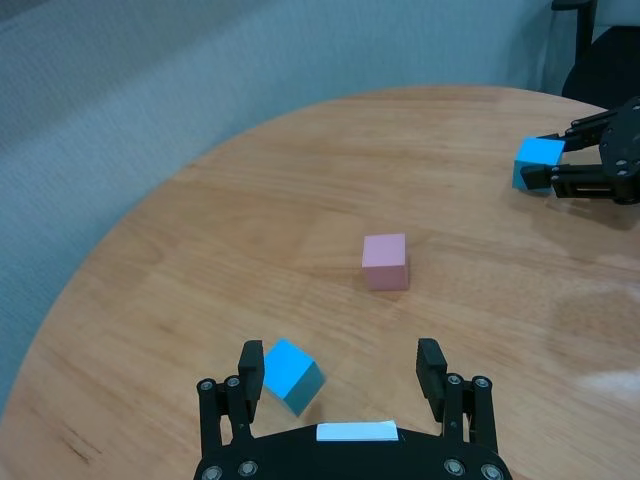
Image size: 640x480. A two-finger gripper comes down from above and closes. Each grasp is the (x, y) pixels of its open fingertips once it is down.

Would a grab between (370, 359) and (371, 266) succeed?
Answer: No

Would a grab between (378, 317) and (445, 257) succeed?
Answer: No

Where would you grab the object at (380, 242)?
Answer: [[354, 271], [424, 267]]

